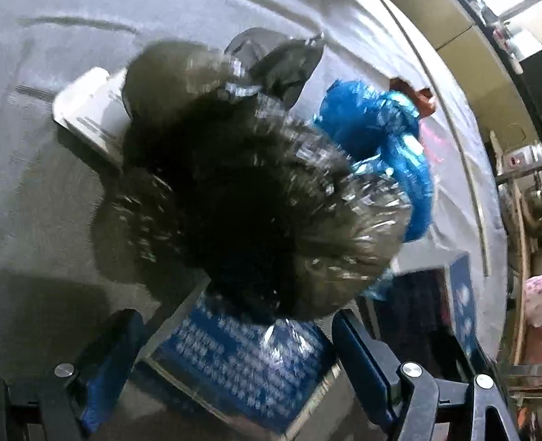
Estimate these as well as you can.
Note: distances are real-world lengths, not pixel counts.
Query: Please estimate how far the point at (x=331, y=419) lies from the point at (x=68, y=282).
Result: 16.9 cm
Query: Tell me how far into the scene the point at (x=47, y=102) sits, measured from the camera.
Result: 10.6 cm
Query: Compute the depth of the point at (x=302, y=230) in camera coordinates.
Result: 7.7 cm
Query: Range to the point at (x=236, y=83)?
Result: 8.1 cm
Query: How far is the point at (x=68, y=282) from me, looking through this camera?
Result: 9.7 cm
